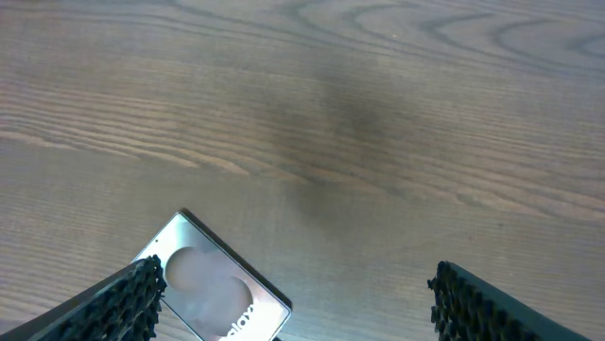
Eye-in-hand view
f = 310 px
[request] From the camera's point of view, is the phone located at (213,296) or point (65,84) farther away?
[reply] point (65,84)
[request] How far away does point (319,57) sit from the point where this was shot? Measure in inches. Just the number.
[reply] 16.2
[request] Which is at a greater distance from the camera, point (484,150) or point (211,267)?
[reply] point (484,150)
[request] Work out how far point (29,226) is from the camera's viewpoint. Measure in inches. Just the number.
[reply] 13.3
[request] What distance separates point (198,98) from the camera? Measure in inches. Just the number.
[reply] 15.4
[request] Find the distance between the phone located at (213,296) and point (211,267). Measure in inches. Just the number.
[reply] 1.1
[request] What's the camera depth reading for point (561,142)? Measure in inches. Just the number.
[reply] 14.7
